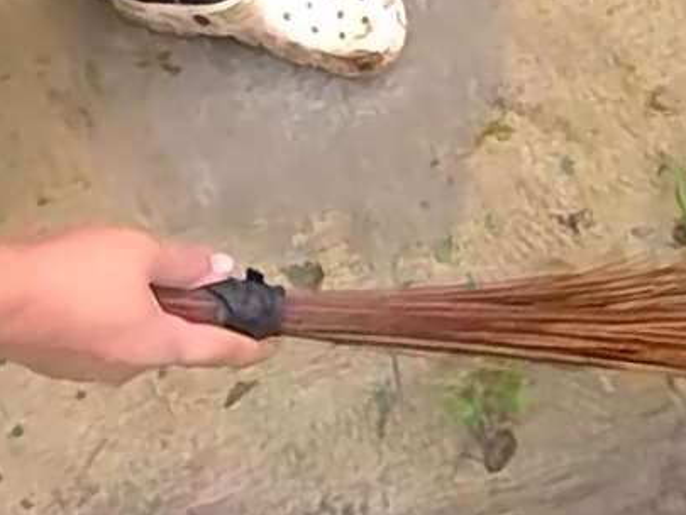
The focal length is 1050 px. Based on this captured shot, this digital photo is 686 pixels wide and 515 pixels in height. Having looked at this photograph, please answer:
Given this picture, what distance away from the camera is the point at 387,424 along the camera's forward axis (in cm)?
87.5

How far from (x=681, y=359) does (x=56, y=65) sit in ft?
1.987

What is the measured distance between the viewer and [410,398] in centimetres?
87.5

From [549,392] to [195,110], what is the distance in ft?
1.293

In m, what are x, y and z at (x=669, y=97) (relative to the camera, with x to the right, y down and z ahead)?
(0.287, -0.140, 0.906)

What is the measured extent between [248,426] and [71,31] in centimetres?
39.4

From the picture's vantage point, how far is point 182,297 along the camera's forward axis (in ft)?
1.757

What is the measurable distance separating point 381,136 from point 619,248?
0.740ft

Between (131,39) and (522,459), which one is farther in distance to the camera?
(131,39)

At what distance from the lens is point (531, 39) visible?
92.6 cm

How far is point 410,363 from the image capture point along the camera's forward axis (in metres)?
0.878

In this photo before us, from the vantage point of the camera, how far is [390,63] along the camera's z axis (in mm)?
909

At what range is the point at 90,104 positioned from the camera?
94.5cm

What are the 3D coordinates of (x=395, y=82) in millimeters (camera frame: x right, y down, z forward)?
(47, -156, 928)

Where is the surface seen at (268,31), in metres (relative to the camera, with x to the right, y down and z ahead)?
(-0.064, -0.193, 0.895)

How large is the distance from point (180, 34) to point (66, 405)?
1.103 feet

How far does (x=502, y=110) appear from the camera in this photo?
3.004ft

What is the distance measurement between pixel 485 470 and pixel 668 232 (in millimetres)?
249

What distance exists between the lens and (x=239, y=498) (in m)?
0.876
